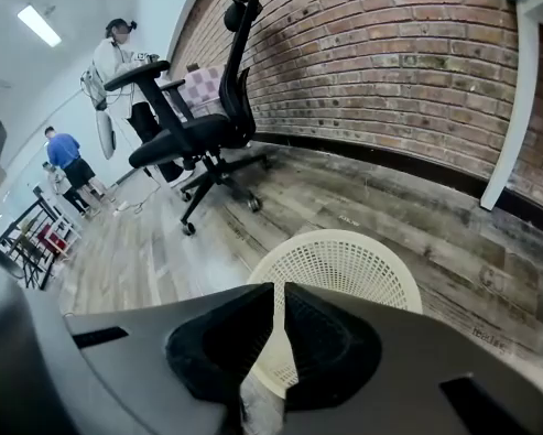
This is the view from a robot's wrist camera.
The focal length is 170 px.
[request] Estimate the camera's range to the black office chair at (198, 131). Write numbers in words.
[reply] Fifty-eight centimetres
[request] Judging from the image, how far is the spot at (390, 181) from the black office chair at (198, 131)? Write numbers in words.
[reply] Eighty-five centimetres
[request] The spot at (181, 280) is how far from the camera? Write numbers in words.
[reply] Sixty-seven centimetres
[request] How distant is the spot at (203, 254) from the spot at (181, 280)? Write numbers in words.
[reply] Fifteen centimetres
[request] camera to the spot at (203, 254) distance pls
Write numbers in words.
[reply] Seventy-three centimetres
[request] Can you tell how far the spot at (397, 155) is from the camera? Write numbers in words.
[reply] Sixty-two centimetres
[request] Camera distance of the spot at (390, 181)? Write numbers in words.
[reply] Sixty-four centimetres
